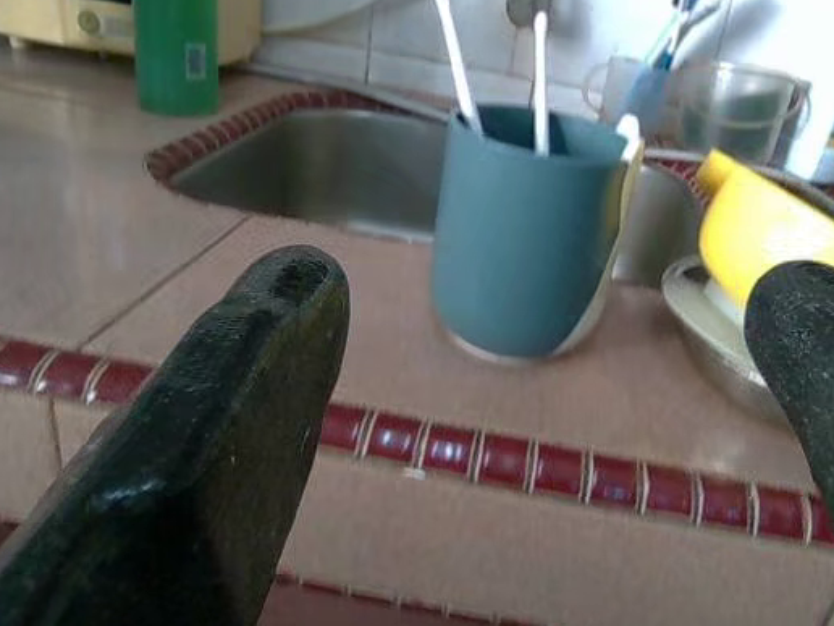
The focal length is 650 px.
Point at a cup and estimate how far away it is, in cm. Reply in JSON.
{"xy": [529, 222], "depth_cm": 23.4}
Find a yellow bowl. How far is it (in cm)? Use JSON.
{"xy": [758, 228], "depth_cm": 25.0}
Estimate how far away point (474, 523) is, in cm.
23.2
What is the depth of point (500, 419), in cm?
24.6
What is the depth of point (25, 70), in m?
0.56
